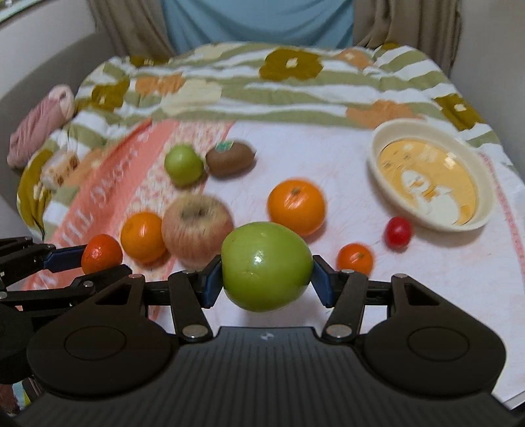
Prompt: In this picture, how far from the camera is the green apple near [266, 261] (cm)?
Response: 11

Prompt: What does the green apple near [266, 261] measure across (cm)?
Response: 5

